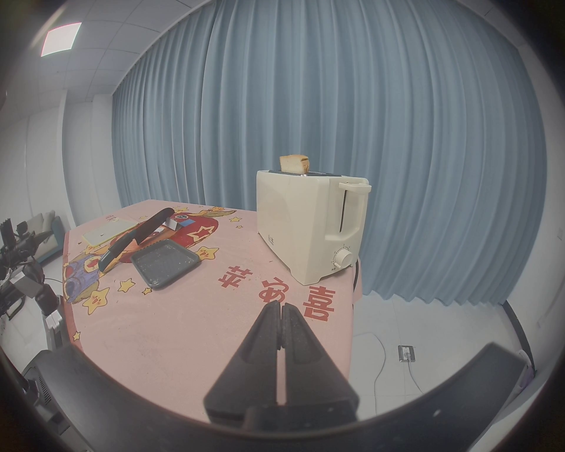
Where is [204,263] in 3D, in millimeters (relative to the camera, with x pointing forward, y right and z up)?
(273, -149, -73)

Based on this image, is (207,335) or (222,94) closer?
(207,335)

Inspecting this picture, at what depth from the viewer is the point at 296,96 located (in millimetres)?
744

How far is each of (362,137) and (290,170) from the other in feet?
2.485

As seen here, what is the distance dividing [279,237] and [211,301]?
14.8 cm

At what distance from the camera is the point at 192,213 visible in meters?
0.539

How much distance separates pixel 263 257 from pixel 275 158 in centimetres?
79.3

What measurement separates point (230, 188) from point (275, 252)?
102.0cm

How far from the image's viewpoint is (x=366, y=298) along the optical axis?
105.8 cm

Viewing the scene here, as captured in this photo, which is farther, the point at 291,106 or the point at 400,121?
the point at 291,106

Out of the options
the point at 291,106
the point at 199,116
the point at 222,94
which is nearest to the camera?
the point at 291,106

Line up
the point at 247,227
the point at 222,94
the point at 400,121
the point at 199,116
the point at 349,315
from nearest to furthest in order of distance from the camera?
1. the point at 349,315
2. the point at 247,227
3. the point at 400,121
4. the point at 222,94
5. the point at 199,116

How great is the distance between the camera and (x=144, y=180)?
5.294ft

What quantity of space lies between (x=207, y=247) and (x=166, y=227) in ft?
0.738

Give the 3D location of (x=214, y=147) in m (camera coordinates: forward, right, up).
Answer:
(1.079, -0.543, 0.623)

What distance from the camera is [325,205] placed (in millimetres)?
185

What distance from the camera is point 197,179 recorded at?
1.203 meters

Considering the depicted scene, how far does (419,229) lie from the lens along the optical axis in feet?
2.472

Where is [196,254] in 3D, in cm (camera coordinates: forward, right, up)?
(27.1, -16.7, -5.7)

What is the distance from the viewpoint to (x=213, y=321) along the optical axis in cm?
16.4

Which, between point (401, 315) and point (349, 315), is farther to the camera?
point (401, 315)

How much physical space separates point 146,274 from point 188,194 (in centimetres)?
135.2

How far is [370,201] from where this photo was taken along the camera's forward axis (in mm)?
850
